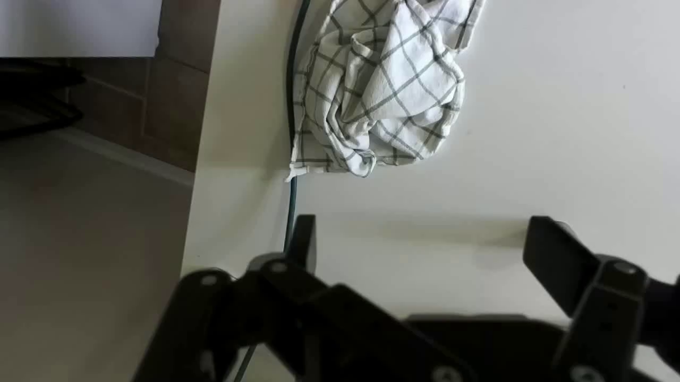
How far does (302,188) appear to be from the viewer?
0.56 metres

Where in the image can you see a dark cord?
(290, 95)

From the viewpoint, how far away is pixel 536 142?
46.5 centimetres

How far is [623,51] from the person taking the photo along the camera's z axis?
0.42 m

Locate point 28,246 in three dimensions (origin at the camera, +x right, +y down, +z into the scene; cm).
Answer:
(-84.7, 14.7, 105.5)

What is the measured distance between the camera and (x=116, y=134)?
147.5 centimetres

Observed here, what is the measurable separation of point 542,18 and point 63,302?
1143mm

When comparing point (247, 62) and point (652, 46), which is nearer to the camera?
point (652, 46)

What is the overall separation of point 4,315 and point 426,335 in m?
1.14

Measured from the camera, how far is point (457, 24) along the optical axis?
1.442 feet

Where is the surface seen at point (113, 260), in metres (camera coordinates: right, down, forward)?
(-0.650, 0.193, 1.108)

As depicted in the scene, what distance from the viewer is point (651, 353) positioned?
48.5 centimetres

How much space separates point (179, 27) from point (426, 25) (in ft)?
3.54

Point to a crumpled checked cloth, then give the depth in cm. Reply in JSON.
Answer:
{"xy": [387, 89], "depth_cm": 41.3}

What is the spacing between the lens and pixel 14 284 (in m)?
0.95

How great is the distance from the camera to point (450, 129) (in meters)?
0.48

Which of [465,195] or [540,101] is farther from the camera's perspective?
[465,195]

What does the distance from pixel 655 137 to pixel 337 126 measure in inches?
14.00

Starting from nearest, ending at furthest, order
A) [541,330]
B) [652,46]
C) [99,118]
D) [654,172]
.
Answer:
1. [541,330]
2. [652,46]
3. [654,172]
4. [99,118]
